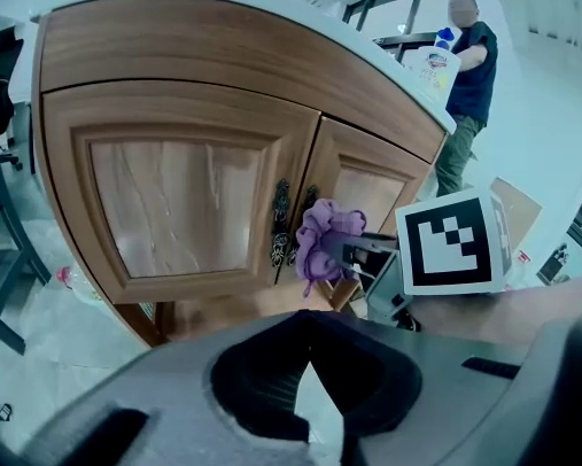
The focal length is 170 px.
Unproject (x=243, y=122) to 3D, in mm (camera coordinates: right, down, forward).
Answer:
(-44, -100, 140)

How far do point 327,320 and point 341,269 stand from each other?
13.9cm

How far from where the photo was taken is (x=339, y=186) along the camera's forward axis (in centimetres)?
23.6

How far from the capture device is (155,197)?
0.157 m

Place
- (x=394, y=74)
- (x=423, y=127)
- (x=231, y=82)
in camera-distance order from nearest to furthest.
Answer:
1. (x=231, y=82)
2. (x=394, y=74)
3. (x=423, y=127)

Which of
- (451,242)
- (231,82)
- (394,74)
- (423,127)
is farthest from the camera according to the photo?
(423,127)

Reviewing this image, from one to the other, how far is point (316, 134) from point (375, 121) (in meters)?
0.088

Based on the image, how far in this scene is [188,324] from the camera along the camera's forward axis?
44.8 cm

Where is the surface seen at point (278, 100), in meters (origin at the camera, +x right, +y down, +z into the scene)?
(-0.014, -0.122, 0.136)

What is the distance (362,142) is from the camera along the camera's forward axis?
0.637ft

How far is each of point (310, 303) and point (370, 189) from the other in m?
0.473

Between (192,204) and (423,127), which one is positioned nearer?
(192,204)

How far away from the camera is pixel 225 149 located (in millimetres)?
155

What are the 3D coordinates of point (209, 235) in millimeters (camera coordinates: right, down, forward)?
(-102, 4, 208)

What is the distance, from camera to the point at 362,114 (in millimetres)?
169

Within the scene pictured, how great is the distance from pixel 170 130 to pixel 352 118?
0.188m

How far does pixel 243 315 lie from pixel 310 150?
1.687 feet

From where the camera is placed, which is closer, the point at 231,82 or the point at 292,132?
the point at 231,82

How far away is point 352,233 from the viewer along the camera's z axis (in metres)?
0.213

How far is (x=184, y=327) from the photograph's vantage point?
43.7 cm

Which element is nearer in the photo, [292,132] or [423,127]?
[292,132]

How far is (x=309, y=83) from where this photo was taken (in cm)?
13.2

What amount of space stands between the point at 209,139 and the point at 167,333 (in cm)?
53.4
